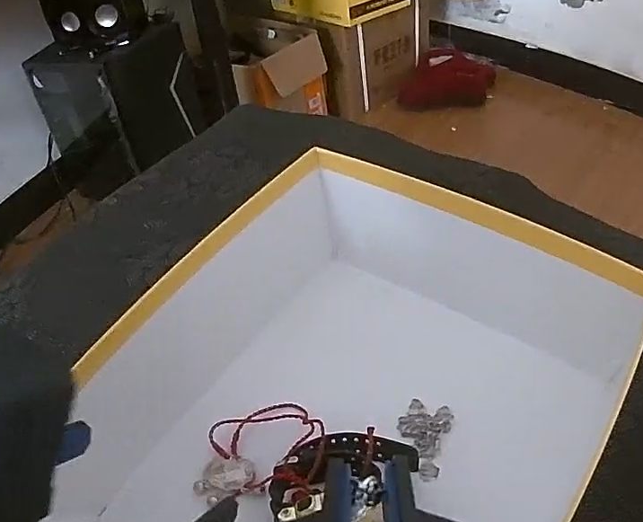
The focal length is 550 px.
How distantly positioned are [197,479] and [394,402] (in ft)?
0.450

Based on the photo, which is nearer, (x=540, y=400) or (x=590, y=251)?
(x=590, y=251)

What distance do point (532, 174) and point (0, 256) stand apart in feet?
4.376

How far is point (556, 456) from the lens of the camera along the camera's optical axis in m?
0.300

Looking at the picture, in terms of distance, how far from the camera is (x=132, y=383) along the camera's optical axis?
12.02 inches

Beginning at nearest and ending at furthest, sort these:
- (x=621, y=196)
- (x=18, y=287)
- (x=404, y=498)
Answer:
(x=404, y=498) → (x=18, y=287) → (x=621, y=196)

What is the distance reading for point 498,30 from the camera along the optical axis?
1.526 metres

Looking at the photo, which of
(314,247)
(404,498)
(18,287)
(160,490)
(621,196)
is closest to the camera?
(404,498)

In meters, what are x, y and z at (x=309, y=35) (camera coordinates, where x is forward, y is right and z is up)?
(1.202, -0.035, 0.523)

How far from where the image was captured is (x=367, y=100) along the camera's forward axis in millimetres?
1425

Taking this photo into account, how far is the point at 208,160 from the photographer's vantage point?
579 millimetres

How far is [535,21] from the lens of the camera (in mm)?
1425

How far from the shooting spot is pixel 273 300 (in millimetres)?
394

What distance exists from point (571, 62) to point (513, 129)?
0.342m

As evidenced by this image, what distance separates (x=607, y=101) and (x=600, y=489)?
144.3 centimetres

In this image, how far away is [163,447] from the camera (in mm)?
341

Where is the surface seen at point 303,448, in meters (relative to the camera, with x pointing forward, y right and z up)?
(0.304, -0.011, -0.107)

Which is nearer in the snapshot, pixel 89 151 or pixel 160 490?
pixel 160 490

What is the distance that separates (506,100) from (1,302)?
1.377 metres

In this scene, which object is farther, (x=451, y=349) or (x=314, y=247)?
(x=314, y=247)

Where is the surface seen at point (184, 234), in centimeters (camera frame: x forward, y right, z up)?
(49.7, -12.6, 2.7)

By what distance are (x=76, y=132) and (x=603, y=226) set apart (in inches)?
44.06

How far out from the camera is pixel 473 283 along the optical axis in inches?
13.95
